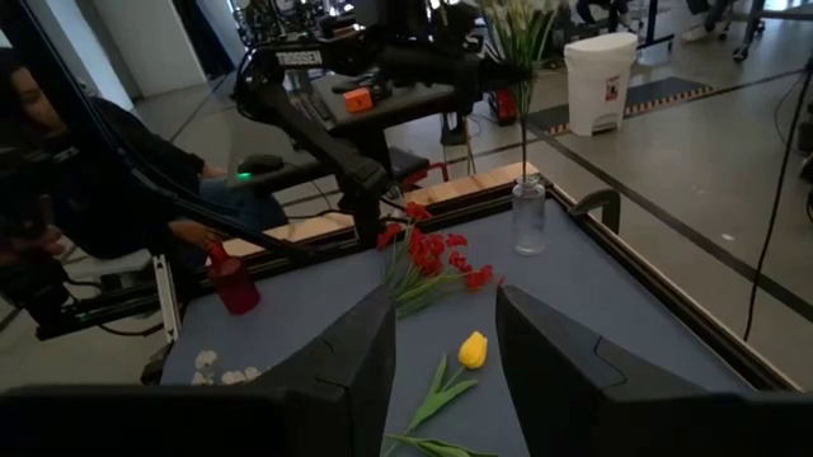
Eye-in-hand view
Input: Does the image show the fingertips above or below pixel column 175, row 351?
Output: In the image, the fingertips are above pixel column 175, row 351.
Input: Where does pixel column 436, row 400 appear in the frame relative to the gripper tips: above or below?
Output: Pixel column 436, row 400 appears below the gripper tips in the frame.
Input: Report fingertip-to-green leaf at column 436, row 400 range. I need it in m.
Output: Estimated at 0.435 metres.
